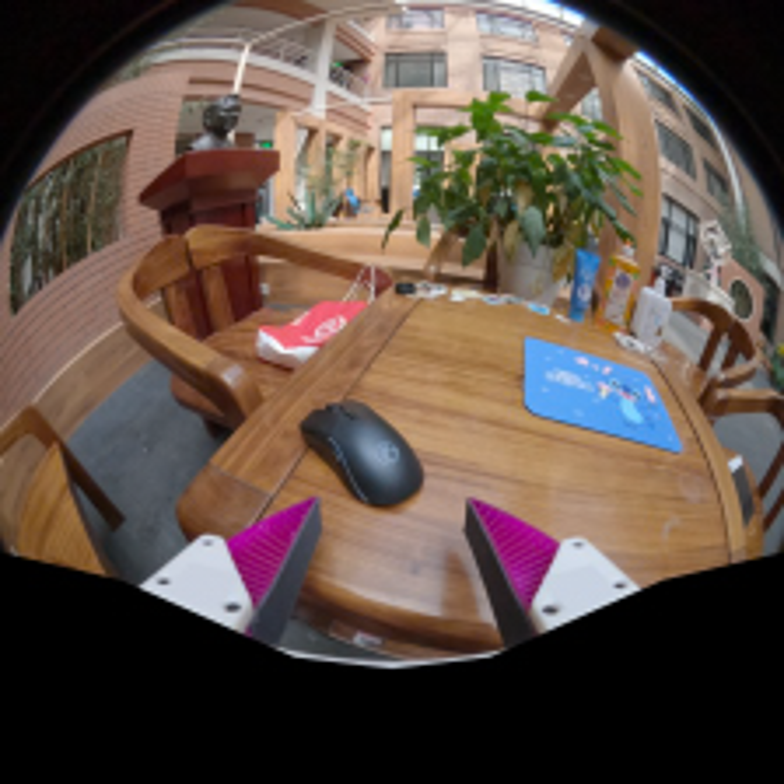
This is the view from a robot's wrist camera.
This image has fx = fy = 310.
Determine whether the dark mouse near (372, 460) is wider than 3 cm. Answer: Yes
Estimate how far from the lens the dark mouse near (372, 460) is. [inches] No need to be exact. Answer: 9
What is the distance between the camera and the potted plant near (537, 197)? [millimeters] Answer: 845
